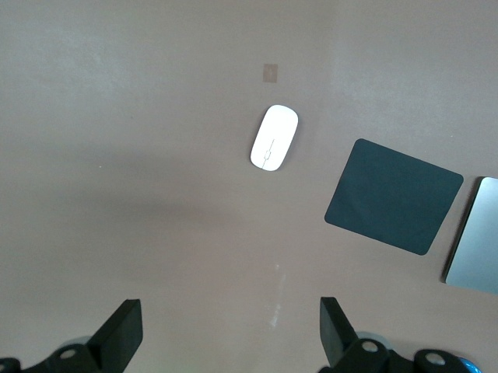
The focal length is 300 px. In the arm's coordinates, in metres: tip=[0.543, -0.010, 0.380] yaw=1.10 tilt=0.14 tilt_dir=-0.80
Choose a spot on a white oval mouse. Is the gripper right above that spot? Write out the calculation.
White oval mouse: at (277, 130)
Going straight down, the gripper lands at: (255, 177)
Offset right in the image ≈ 0.040 m
Offset up in the image ≈ 0.082 m
Image right, in the arm's axes = (cos(yaw), sin(yaw)) = (cos(1.10), sin(1.10)) = (0.454, 0.891)
Image up, in the arm's axes = (-sin(yaw), cos(yaw)) = (-0.891, 0.454)
Move = offset right × image right + offset up × image up = 0.040 × (0.454, 0.891) + 0.082 × (-0.891, 0.454) = (-0.055, 0.073) m
Goal = tip + move = (0.543, -0.010) + (-0.055, 0.073) = (0.488, 0.063) m
Distance to move = √((-0.055)² + 0.073²) = 0.091 m
Lined up (within 0.02 m)? 0.091 ≥ 0.02, so no
